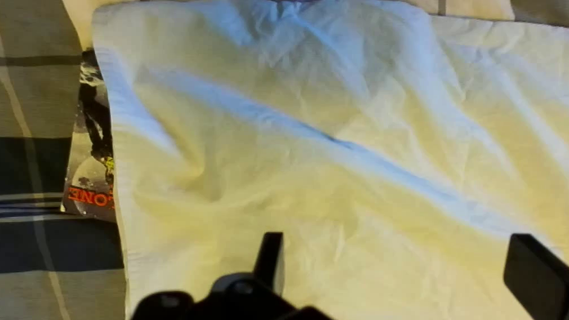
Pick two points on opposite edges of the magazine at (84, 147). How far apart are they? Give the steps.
True size ≈ 16.8 cm
Edge pixels: (81, 54), (88, 217)
Size in the image = √((88 − 81)² + (217 − 54)²) = 163 px
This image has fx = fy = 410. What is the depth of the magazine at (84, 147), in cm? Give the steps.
Distance from the camera = focal length × true size / size in the image = 410 × 16.8 / 163 = 42.3 cm
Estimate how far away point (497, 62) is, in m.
0.427
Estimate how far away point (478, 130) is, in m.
0.422
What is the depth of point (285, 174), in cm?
41.1
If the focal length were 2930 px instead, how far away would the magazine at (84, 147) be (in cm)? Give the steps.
Distance from the camera = focal length × true size / size in the image = 2930 × 16.8 / 163 = 302.0 cm
